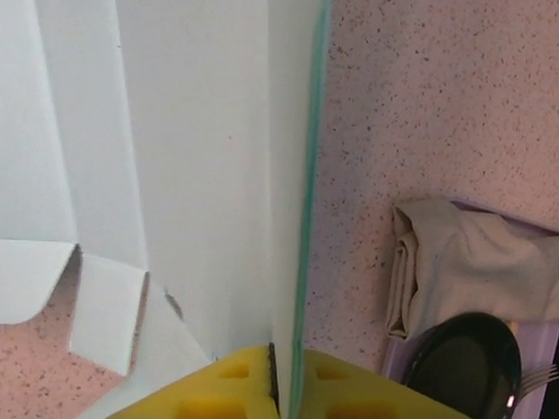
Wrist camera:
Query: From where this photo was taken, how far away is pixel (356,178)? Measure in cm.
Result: Close to 36.8 centimeters.
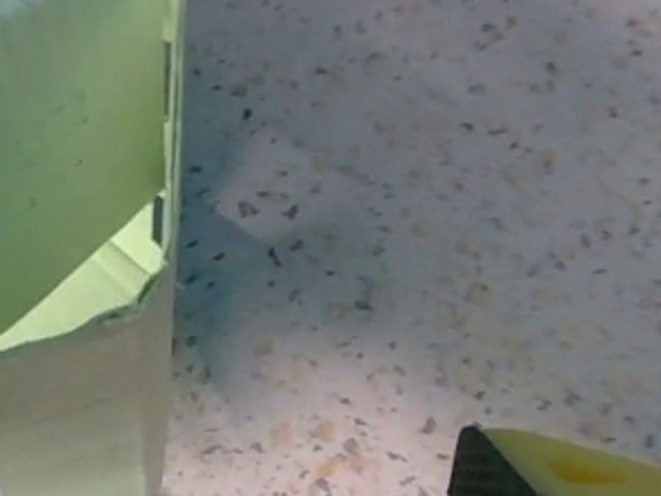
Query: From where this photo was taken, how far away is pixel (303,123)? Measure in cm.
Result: Close to 18.8 centimeters.
